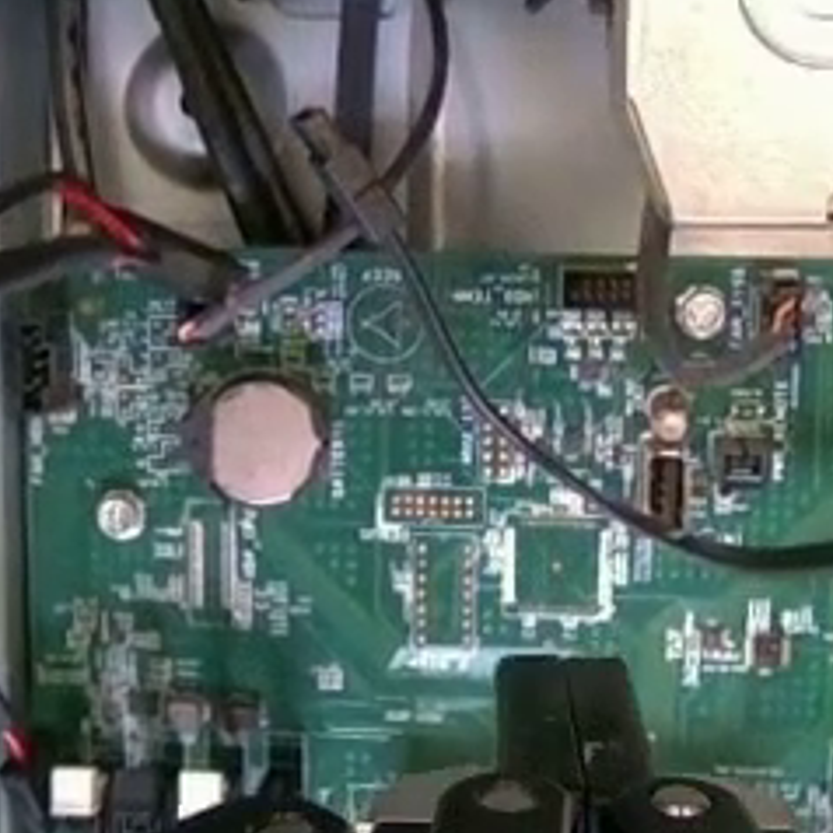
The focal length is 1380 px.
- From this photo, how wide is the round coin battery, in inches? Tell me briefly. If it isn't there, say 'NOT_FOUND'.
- About 0.9 inches across.
